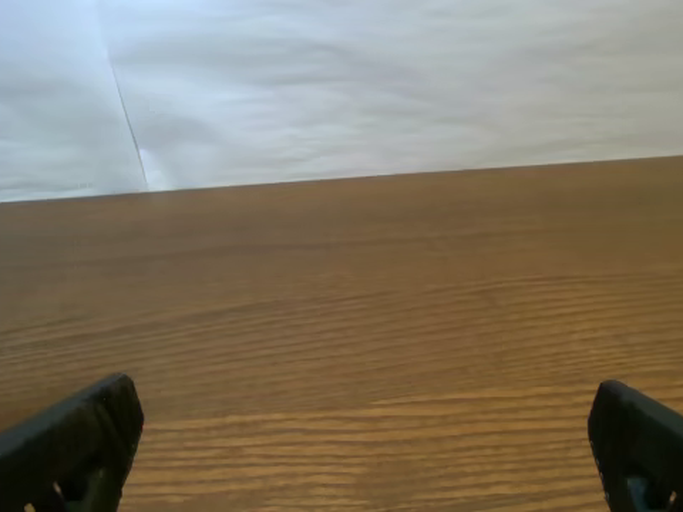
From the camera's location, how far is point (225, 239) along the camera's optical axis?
20.02 inches

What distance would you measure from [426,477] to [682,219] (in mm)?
426

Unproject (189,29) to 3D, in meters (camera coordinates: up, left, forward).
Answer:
(0.253, 0.168, 0.526)

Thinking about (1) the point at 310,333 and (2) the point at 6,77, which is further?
(2) the point at 6,77

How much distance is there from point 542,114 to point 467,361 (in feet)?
1.333

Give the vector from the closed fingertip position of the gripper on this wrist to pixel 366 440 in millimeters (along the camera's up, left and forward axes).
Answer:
(-84, -10, 187)

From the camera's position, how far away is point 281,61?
0.547 meters

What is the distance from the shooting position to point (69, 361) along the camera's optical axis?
1.191ft

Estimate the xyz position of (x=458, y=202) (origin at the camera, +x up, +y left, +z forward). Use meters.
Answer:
(0.063, -0.140, 0.547)

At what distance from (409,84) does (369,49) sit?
64mm

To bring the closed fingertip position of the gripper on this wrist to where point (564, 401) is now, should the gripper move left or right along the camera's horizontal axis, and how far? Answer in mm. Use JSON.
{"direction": "right", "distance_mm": 141}

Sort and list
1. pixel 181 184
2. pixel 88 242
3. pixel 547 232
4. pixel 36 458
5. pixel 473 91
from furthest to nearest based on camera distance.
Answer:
pixel 181 184, pixel 473 91, pixel 88 242, pixel 547 232, pixel 36 458

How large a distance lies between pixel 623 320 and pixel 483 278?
0.118 m

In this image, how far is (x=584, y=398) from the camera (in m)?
0.297

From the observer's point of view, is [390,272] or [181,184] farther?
[181,184]

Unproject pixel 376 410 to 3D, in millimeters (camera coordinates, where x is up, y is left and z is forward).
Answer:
(-101, -23, 302)

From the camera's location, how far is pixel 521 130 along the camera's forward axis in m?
0.602

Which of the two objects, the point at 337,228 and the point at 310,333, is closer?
the point at 310,333

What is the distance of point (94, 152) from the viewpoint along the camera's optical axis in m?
0.600

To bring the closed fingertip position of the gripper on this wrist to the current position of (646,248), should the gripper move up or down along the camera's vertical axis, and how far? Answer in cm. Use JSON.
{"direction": "up", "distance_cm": 3.8}

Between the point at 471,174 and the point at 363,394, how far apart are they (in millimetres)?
398

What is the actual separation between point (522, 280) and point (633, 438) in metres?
0.348

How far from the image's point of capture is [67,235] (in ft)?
1.763

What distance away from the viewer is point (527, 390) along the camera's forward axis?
30.6cm

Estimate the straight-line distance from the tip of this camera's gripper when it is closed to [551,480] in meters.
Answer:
0.214

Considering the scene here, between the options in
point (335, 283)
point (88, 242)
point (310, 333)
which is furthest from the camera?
point (88, 242)

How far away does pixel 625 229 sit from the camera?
0.474 metres
